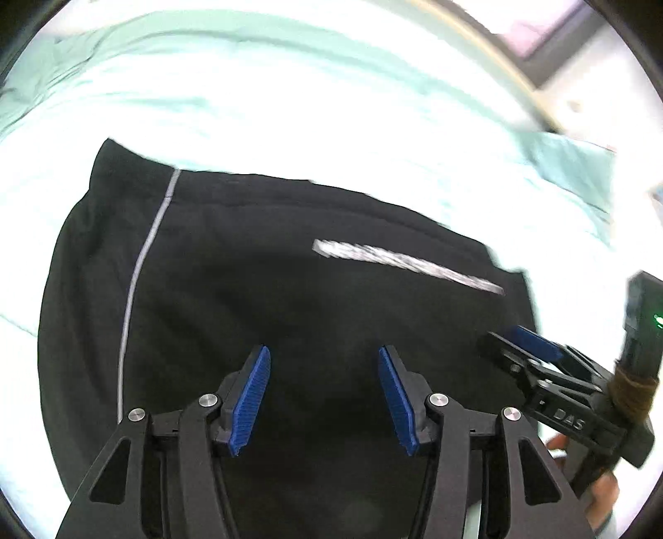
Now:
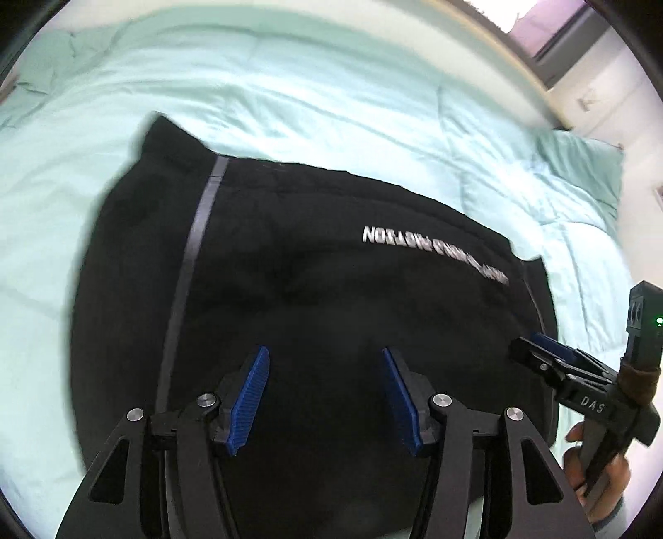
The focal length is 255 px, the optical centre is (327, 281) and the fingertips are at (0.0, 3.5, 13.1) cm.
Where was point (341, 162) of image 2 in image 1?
[306, 171]
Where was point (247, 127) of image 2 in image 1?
[214, 137]
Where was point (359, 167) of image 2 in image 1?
[327, 176]
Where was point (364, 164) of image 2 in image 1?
[331, 172]
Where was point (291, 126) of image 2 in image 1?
[259, 134]
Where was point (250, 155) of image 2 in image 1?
[208, 167]
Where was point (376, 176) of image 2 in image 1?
[339, 185]
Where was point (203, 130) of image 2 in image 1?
[170, 142]
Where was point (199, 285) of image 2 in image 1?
[149, 307]
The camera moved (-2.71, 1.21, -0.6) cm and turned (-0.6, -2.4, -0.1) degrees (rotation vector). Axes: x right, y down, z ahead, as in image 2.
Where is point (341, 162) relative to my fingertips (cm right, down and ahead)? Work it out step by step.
In image 1: (306, 171)
Lens distortion: too large to triangulate
Depth by eye ≈ 27.8 cm
Right of the camera ≈ 1.6 cm
Down from the camera ≈ -14.1 cm
Offset = (right, down, depth) − fingertips = (1.6, -14.1, 27.8) − (0.0, 3.5, 13.1) = (1.6, -17.6, 14.7) cm
Between the fingers? no
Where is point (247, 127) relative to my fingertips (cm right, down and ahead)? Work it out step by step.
In image 1: (214, 137)
Lens distortion: too large to triangulate
Depth by eye ≈ 24.8 cm
Right of the camera ≈ -9.4 cm
Down from the camera ≈ -18.1 cm
Offset = (right, down, depth) − fingertips = (-9.4, -18.1, 24.8) − (0.0, 3.5, 13.1) = (-9.4, -21.6, 11.7) cm
Between the fingers? no
